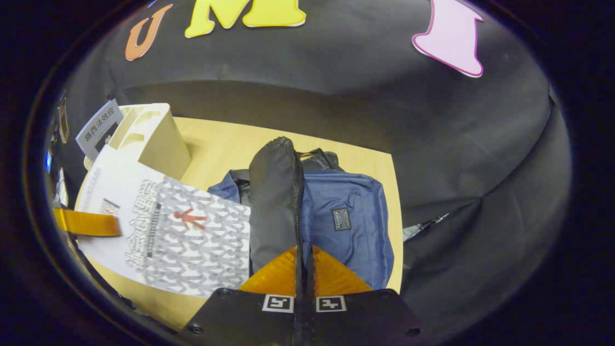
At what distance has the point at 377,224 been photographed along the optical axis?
311 millimetres

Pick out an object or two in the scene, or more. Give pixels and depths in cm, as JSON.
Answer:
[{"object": "wooden table", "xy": [218, 146], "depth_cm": 49.8}]

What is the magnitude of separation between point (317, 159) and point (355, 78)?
0.258 metres

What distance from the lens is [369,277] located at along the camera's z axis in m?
0.252

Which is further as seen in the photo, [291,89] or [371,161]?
[371,161]

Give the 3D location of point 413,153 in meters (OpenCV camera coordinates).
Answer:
(0.329, -0.076, 0.497)

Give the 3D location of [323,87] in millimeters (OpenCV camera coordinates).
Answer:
(39, -234, 390)

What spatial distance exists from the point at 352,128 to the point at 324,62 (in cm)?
23.1

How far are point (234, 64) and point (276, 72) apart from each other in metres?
0.121

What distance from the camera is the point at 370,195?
0.345 metres

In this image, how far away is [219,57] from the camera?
1.135 feet

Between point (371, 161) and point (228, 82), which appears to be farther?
point (371, 161)

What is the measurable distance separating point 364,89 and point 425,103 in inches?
6.34

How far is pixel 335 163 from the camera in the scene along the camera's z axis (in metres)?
0.486

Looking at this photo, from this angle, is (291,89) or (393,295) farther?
(291,89)

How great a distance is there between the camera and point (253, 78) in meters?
0.395

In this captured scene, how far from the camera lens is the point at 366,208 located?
330mm

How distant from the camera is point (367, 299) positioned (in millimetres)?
62
